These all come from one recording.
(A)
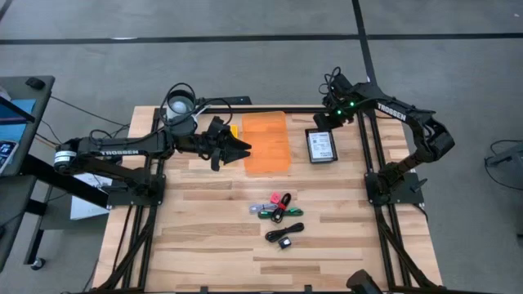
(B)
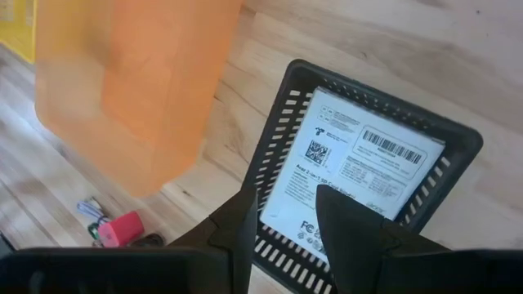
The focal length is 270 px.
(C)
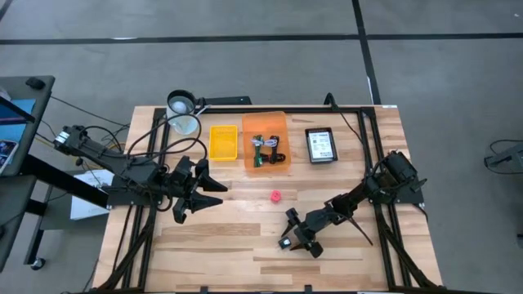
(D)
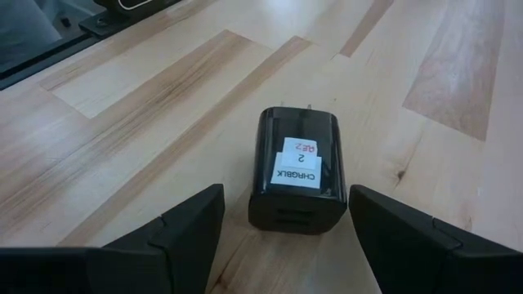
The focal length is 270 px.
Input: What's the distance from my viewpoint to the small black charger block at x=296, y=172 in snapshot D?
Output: Roughly 8.7 centimeters
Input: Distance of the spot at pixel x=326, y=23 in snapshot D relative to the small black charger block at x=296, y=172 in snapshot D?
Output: Roughly 16.5 centimeters
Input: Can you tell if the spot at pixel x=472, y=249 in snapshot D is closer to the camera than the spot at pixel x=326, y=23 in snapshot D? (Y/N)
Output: Y
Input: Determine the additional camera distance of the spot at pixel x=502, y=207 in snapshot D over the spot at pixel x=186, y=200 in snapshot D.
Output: Roughly 3.4 centimeters
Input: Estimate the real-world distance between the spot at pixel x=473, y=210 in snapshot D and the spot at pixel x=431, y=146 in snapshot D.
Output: Roughly 3.7 centimeters
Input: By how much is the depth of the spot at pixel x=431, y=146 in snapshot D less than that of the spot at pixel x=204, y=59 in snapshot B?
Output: 8.2 centimeters
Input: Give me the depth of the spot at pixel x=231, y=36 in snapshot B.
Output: Roughly 24.2 centimeters
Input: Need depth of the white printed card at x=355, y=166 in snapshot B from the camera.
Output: Roughly 18.2 centimeters
